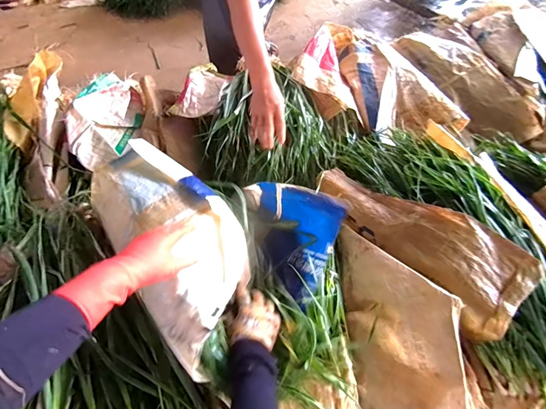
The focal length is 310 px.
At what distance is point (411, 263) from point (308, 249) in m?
0.23

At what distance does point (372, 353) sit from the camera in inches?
24.03

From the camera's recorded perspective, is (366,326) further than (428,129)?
No

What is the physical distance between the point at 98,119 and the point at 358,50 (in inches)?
37.94

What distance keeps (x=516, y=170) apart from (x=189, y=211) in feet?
3.03

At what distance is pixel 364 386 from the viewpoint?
59.8cm

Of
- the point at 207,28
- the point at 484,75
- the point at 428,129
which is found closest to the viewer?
the point at 428,129

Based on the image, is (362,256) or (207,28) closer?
(362,256)

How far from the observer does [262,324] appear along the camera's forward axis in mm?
537

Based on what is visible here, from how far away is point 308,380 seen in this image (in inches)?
20.15

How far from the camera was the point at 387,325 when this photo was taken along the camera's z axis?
609 millimetres

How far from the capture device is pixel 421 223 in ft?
2.20

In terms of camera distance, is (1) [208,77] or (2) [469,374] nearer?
(2) [469,374]

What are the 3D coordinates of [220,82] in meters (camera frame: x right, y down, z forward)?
(-0.207, -0.486, 1.252)

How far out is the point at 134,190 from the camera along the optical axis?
66.3 centimetres

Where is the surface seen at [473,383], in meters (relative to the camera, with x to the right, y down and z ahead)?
(0.428, 0.381, 0.662)

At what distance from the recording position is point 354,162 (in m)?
0.92

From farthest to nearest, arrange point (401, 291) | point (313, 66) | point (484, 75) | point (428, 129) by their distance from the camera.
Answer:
1. point (484, 75)
2. point (313, 66)
3. point (428, 129)
4. point (401, 291)

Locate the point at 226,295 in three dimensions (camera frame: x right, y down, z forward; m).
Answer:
(-0.084, 0.166, 0.572)

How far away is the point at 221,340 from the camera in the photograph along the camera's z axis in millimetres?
500

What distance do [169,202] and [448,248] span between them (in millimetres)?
579

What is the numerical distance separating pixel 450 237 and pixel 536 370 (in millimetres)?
342

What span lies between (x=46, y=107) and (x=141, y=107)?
11.39 inches
